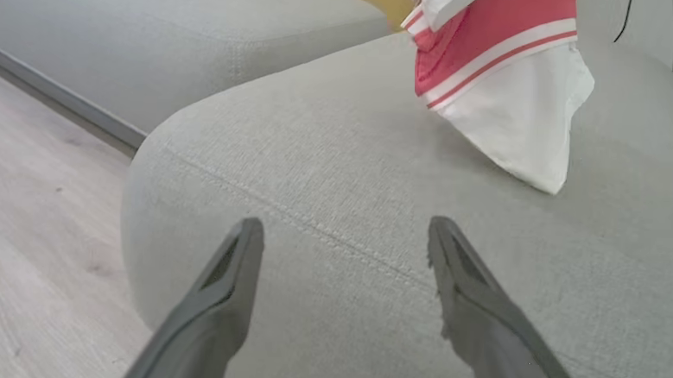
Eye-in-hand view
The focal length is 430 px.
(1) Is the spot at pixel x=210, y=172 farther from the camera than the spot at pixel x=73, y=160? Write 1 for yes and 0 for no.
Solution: 0
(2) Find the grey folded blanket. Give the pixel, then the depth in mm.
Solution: I don't see a grey folded blanket.
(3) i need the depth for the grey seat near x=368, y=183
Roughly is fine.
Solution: 335mm
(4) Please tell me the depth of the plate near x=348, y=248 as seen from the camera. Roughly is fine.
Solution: This photo doesn't show any plate.
